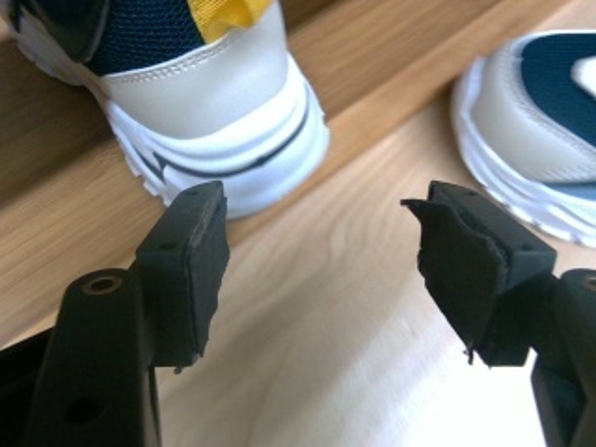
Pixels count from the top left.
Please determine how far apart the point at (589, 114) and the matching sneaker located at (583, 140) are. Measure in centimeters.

1.1 centimeters

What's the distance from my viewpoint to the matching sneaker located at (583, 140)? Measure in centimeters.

14.5 centimeters

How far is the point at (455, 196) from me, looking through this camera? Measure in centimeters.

10.0 centimeters

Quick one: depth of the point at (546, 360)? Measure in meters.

0.074 meters

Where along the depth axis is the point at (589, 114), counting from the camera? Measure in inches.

5.8 inches

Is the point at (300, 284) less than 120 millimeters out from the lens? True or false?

False

